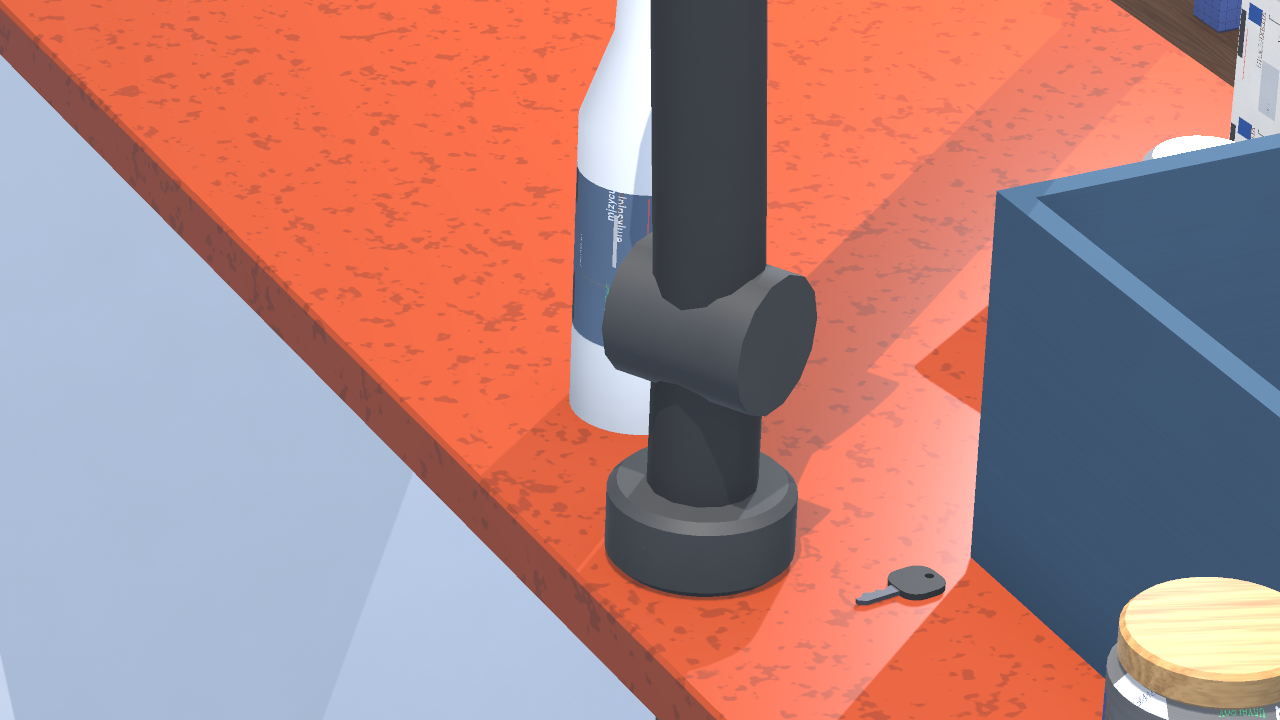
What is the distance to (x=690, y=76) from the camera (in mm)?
2221

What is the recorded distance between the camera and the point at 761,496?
91.68 inches

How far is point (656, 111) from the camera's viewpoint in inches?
88.32

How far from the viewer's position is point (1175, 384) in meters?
2.183

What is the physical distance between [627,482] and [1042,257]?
0.204 m

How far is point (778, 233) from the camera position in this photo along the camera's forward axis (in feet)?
8.599

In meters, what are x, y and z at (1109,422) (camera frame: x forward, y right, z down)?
(2.235, 0.185, 0.025)

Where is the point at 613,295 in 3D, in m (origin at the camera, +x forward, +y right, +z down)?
(2.293, -0.011, -0.026)

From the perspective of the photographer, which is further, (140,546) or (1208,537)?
(140,546)

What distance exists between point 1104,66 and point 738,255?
57.3 cm

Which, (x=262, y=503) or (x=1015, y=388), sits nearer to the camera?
(x=1015, y=388)

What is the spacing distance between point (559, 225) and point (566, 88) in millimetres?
149

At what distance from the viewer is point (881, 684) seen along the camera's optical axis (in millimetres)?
2268

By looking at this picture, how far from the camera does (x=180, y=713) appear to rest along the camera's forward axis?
3367mm

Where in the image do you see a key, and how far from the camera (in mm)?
(908,585), 2332 mm

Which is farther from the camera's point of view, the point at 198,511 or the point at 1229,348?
the point at 198,511

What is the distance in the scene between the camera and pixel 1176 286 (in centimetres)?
233.3

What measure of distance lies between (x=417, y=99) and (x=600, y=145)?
0.360 m
